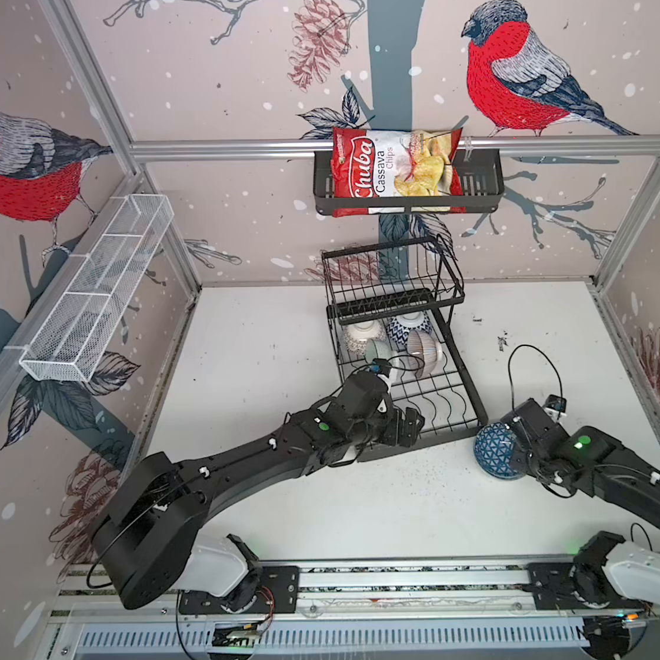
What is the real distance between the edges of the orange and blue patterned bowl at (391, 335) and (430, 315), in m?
0.11
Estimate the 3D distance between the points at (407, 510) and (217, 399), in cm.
49.6
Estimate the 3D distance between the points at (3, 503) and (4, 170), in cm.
51.3
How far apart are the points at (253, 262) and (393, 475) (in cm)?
71.1
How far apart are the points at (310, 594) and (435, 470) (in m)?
0.32
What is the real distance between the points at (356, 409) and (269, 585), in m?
0.38
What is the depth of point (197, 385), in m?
1.03
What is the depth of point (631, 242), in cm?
113.7
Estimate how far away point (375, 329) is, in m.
1.04
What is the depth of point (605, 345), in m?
1.10
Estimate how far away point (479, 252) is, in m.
1.21
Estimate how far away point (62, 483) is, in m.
0.77
